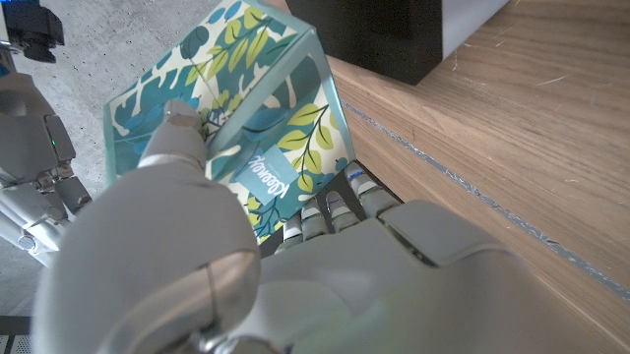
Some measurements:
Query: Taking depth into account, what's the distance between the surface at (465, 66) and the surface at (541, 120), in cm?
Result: approx. 7.1 centimeters
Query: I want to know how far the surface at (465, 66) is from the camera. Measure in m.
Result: approx. 0.198 meters
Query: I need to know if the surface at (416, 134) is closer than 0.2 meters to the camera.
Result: no
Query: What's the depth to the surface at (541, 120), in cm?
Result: approx. 17.3 centimeters
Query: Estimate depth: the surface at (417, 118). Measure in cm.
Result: approx. 30.8 centimeters
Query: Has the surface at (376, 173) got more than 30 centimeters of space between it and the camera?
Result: yes
